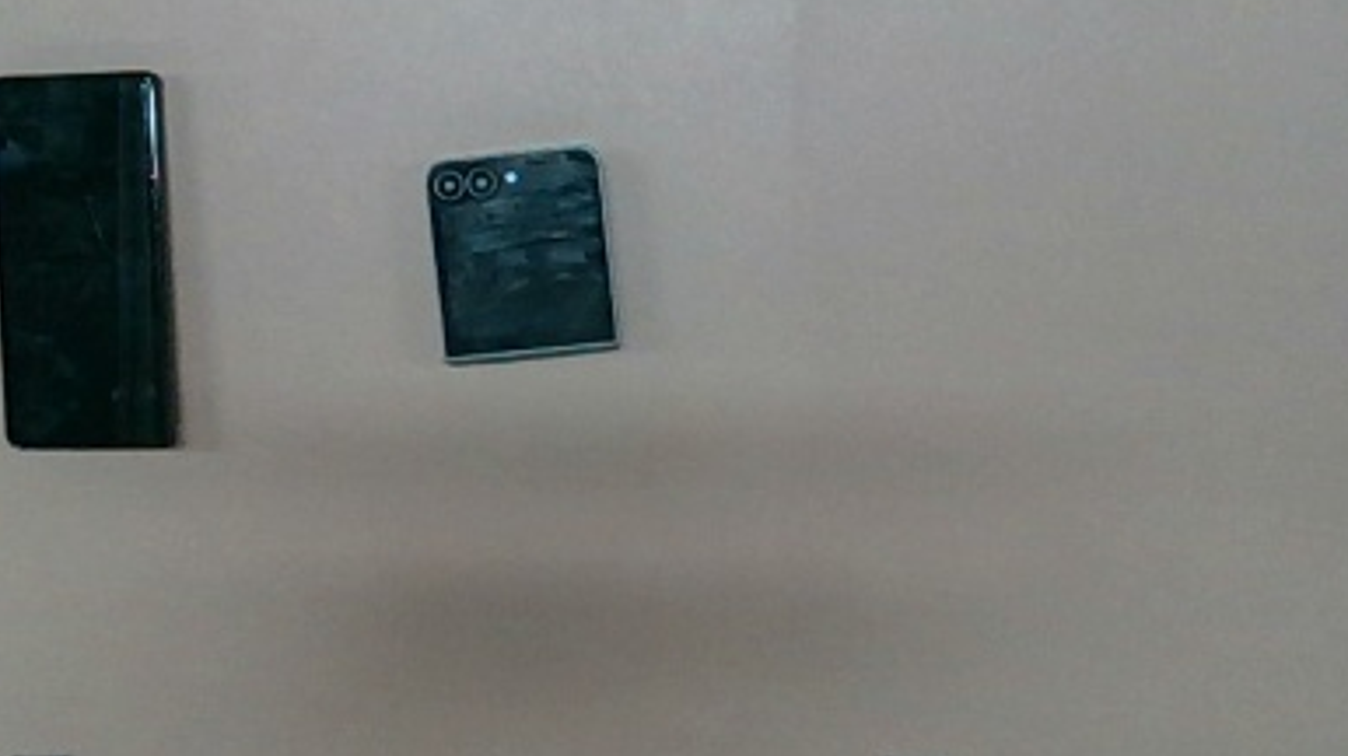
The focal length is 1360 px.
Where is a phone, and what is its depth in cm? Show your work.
Pixel: (78, 159)
Endpoints: (72, 76), (93, 446)
Span in the image = √((93 - 72)² + (446 - 76)²) = 371 px
Physical span ≈ 15.4 cm
Depth = focal length × physical span / span in the image = 1360 × 15.4 / 371 = 56.5 cm
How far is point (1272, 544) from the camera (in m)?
0.558
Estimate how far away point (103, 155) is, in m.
0.554
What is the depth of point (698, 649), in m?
0.574
